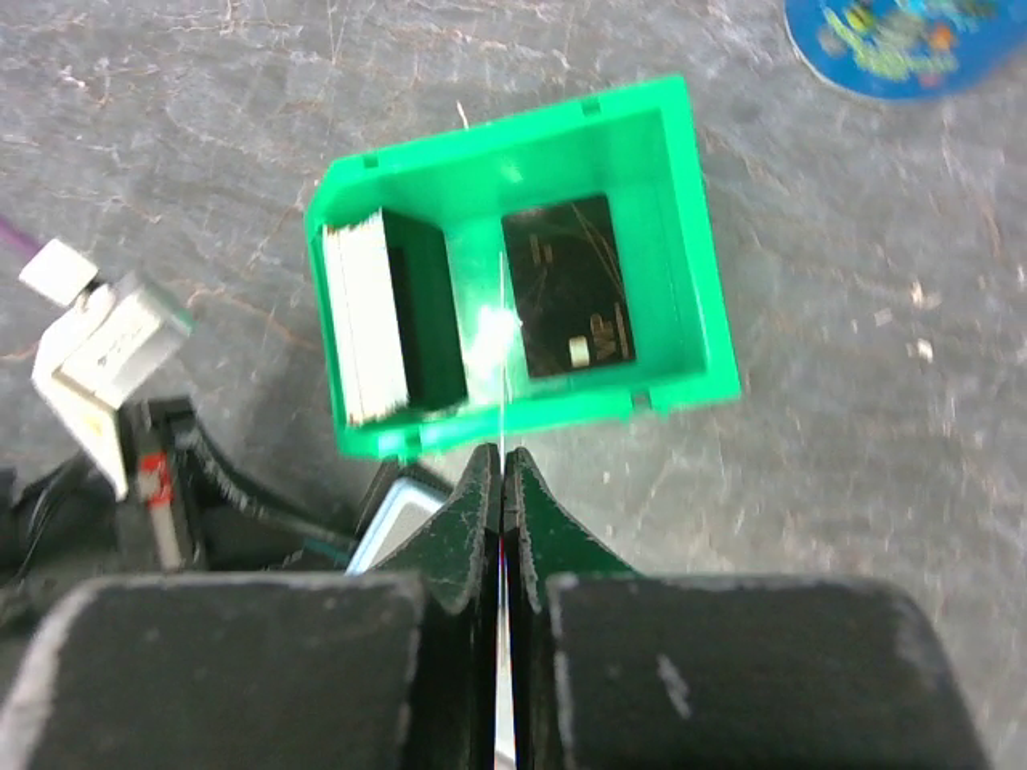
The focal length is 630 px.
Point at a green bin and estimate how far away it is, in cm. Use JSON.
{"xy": [446, 191], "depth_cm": 27.3}
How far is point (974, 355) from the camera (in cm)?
28.1
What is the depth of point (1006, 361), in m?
0.279
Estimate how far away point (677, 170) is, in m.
0.226
